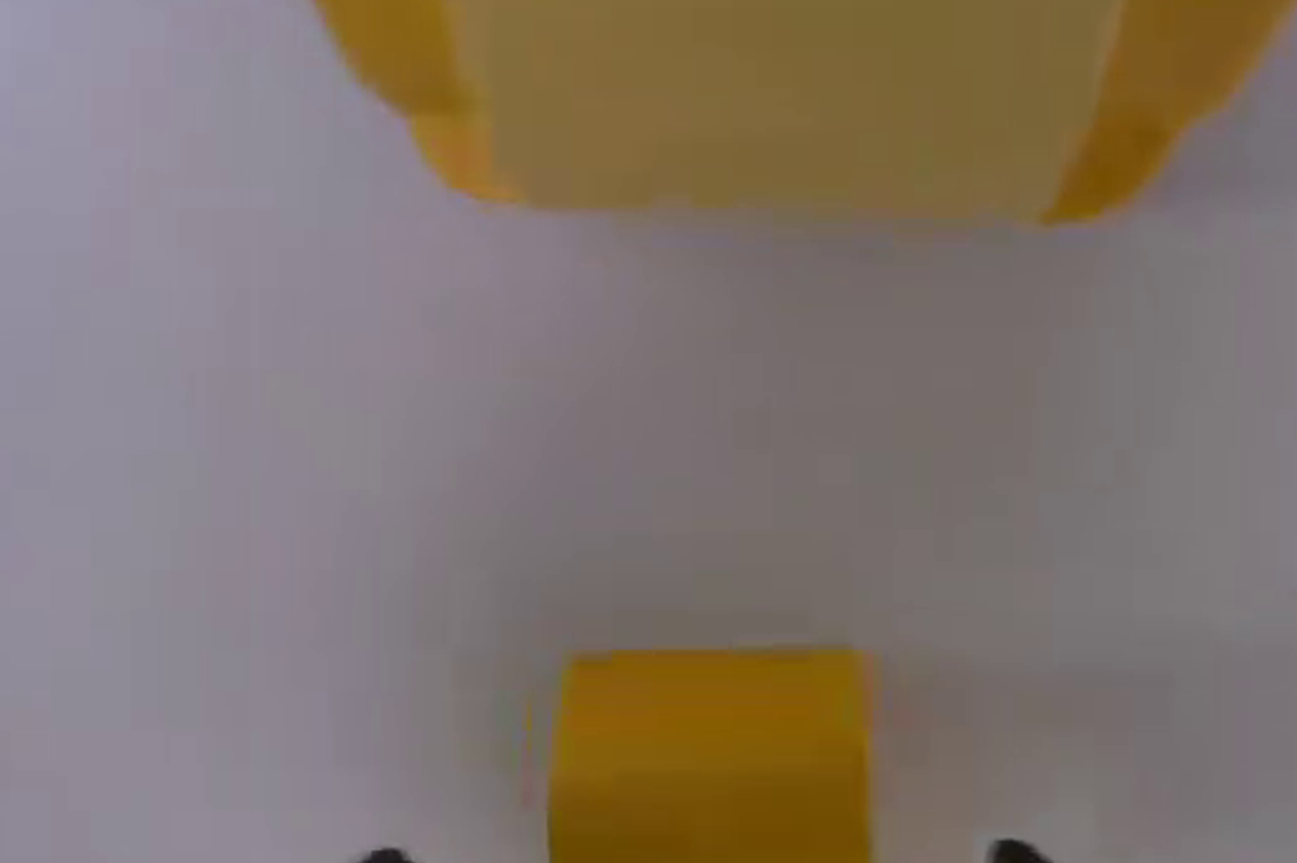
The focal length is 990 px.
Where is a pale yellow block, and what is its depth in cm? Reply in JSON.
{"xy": [906, 71], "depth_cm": 4.8}
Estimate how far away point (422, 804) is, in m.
0.119
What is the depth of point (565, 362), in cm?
9.2
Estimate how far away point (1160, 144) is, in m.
0.059
